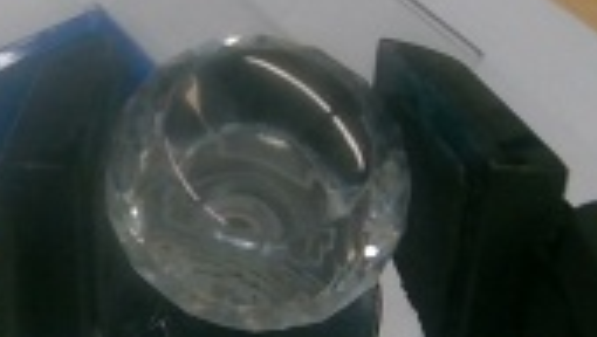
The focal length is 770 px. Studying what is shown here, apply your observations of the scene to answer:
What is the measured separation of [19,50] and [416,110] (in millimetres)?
227

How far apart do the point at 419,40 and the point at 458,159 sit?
0.547 ft

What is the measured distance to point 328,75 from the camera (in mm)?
93

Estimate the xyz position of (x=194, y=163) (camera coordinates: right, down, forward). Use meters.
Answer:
(-0.012, -0.001, 0.089)

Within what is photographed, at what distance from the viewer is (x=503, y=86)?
0.37 meters

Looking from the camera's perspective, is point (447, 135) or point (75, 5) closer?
point (447, 135)

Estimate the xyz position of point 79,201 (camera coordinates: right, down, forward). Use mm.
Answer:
(-22, 3, 77)

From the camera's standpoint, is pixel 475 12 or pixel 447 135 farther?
pixel 475 12

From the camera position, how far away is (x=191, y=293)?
0.277 ft

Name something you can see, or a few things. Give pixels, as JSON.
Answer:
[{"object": "faceted clear knob", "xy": [258, 184]}]

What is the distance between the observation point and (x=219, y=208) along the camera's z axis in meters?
0.09

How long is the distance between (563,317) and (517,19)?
0.35 meters

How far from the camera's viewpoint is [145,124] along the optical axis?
0.09 meters

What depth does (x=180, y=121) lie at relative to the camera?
0.09 metres

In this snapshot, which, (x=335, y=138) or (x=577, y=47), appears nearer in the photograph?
(x=335, y=138)

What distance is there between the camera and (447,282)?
8.6 centimetres

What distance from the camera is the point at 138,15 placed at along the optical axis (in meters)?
0.30

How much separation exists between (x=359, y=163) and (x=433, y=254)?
13 mm
